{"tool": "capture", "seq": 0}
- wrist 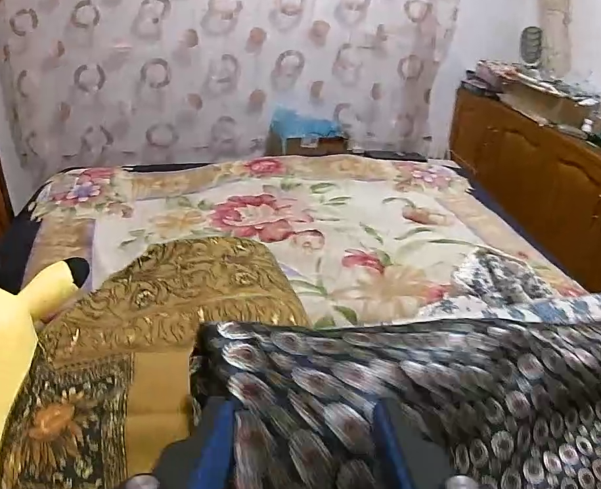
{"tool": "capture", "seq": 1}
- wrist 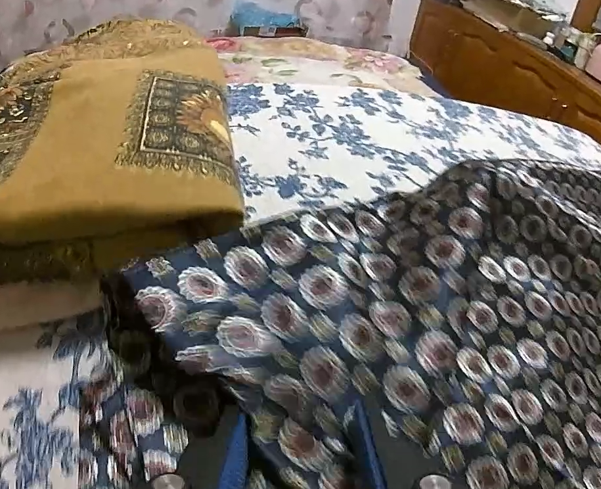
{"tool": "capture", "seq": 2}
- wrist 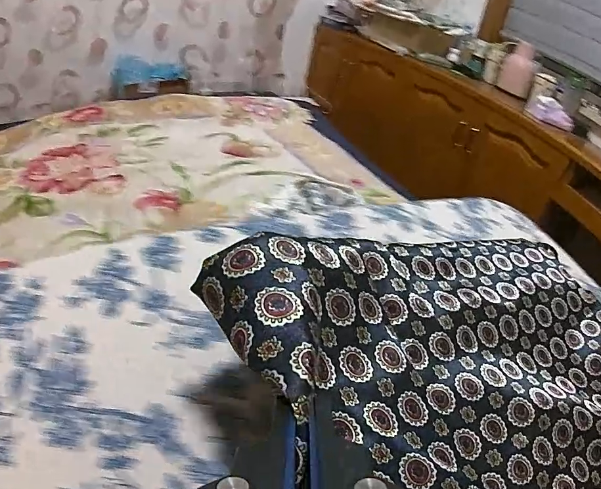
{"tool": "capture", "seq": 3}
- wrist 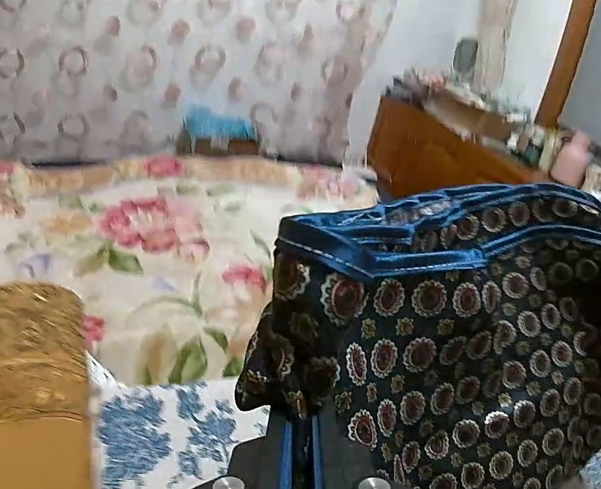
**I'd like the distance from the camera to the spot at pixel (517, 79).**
171.1 centimetres.

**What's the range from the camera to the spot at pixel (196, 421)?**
23.6 centimetres.

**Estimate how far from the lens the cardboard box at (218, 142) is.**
174.0 centimetres.

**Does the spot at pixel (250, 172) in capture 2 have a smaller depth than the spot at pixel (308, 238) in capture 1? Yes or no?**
No.

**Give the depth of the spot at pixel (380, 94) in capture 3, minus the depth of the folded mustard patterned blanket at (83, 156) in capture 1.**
194.5 centimetres.

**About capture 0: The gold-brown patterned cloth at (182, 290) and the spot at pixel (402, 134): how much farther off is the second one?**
183.6 centimetres.

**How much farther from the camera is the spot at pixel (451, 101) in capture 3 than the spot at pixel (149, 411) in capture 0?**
152.1 centimetres.

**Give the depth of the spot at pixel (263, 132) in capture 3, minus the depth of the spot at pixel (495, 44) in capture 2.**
53.1 centimetres.

